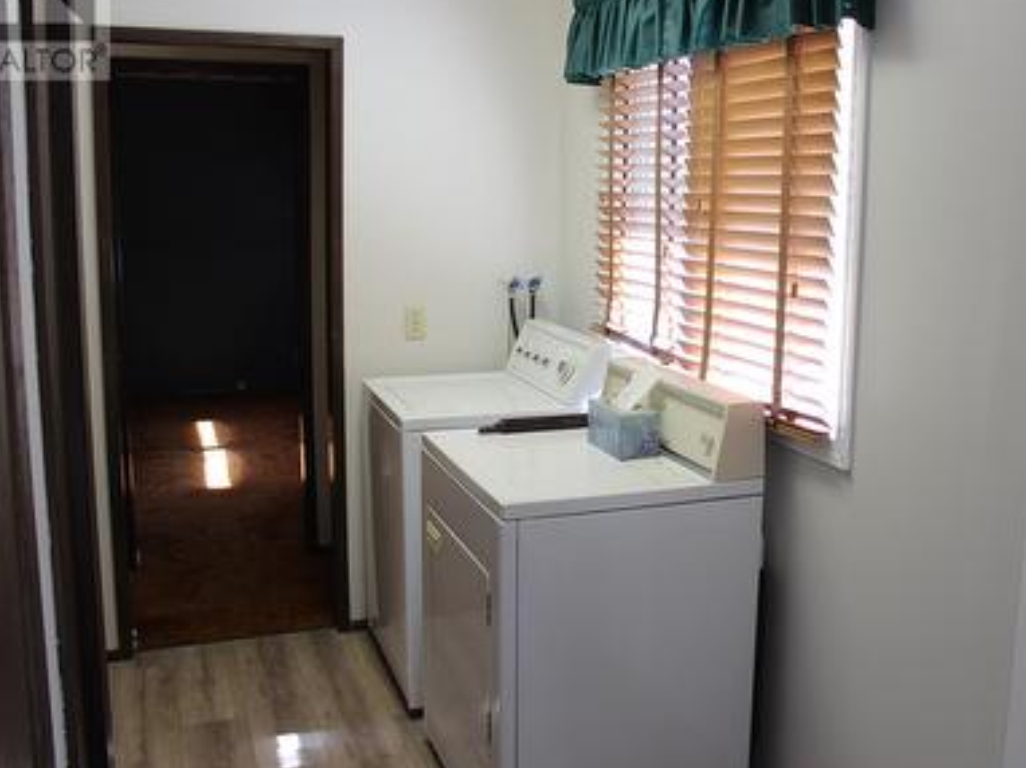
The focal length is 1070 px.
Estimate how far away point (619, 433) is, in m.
2.701
